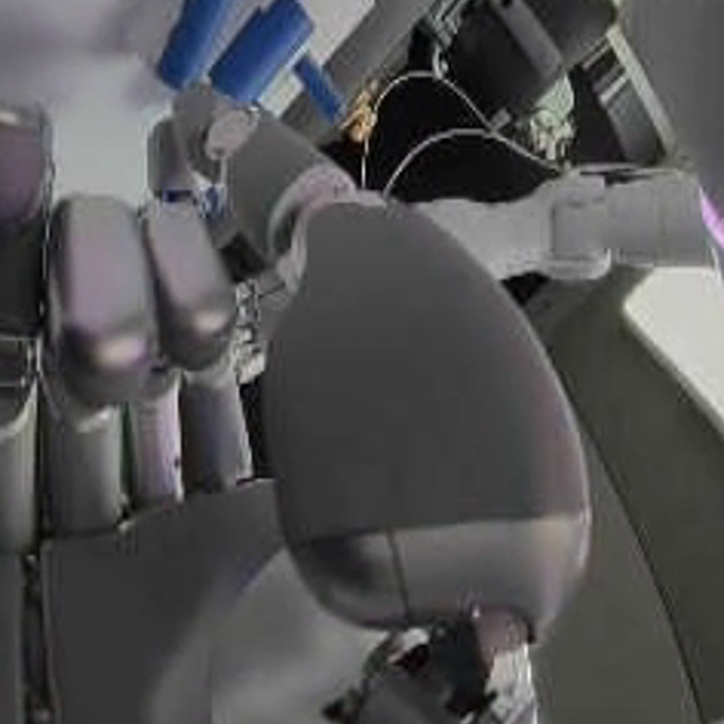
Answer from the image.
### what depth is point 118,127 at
About 5.2in.

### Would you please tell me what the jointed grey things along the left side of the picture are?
Robotic fingers

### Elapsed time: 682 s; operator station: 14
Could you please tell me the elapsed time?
The elapsed time is 682 s.

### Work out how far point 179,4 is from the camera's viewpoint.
About 4.1in.

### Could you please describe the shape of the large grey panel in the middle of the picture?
It is a rounded, egg-like shape that narrows towards the top.

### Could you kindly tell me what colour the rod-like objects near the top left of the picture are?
They are blue.

